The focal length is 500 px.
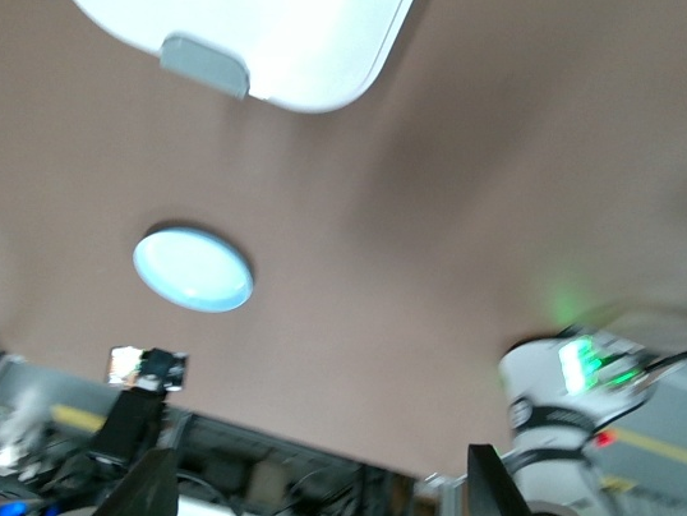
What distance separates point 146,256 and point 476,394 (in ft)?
2.172

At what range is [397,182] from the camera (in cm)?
61.7

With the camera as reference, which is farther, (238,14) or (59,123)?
(59,123)

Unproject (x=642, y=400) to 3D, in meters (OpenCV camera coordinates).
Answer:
(0.476, 0.226, 0.760)

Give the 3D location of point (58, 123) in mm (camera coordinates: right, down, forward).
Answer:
(-362, -171, 638)

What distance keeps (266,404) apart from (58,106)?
76.5cm

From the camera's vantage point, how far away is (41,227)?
0.799m

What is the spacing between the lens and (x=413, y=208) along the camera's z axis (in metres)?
0.645

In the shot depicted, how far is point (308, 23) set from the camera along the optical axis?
34.1 cm

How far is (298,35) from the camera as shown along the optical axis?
1.143ft

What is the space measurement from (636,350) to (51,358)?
1213 mm

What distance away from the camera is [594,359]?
74.8 centimetres

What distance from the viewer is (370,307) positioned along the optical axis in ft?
2.662

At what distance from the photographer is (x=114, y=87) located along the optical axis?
23.04 inches

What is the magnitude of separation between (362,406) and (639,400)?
0.545 m

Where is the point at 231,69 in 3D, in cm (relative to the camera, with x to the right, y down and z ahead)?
(-8.2, -13.9, 37.1)

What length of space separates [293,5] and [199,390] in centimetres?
99.1

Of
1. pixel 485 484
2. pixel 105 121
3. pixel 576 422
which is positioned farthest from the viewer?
pixel 576 422

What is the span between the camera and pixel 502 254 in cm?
67.7

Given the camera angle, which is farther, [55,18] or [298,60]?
[55,18]

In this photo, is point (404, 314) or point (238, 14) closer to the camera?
point (238, 14)

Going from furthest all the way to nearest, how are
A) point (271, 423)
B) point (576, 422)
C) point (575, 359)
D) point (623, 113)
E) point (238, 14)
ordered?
point (271, 423) → point (575, 359) → point (576, 422) → point (623, 113) → point (238, 14)

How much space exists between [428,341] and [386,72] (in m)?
0.491
